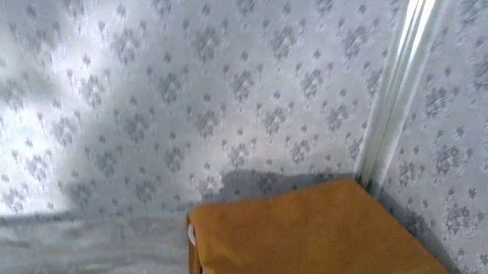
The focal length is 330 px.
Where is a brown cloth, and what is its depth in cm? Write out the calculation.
Pixel: (297, 261)
Opposite edges: (189, 270), (422, 246)
Apparent size = sqrt((422 - 189)**2 + (270 - 246)**2) = 234 px
Actual size ~ 35.2 cm
Distance from the camera = focal length * actual size / apparent size = 330 * 35.2 / 234 = 49.6 cm
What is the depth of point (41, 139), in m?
0.528
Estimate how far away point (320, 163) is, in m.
0.630
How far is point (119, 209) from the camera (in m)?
0.621
